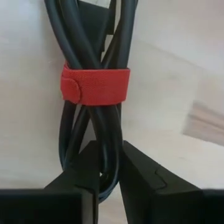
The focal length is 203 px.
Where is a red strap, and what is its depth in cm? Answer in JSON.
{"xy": [96, 83], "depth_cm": 7.8}
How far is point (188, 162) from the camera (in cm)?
14.5
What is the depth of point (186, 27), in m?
0.124
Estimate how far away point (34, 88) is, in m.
0.108
